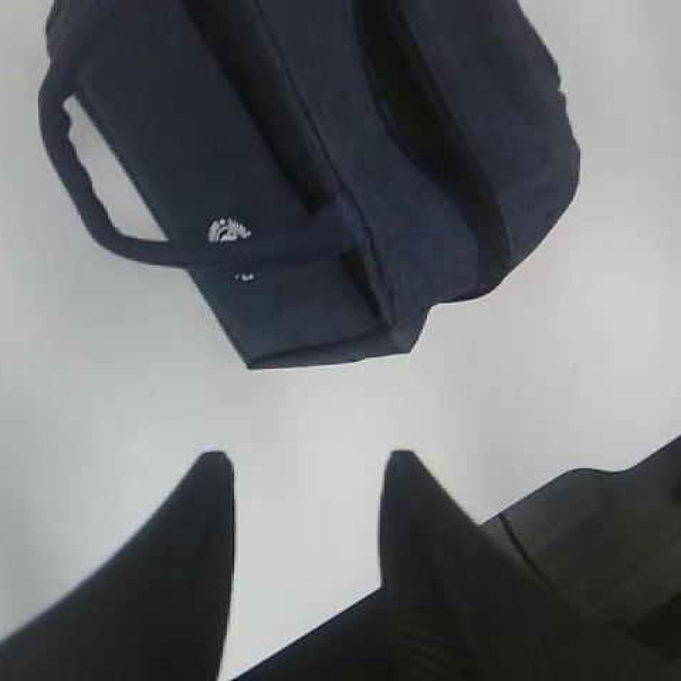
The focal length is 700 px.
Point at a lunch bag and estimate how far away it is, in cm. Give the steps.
Location: (268, 172)
Endpoints: (64, 184), (578, 184)
Apparent size = 578 - 64 = 514 px
Actual size ≈ 21.8 cm
Distance = focal length * actual size / apparent size = 700 * 21.8 / 514 = 29.7 cm
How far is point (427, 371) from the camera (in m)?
0.475
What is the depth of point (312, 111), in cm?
24.7
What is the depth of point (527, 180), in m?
0.291
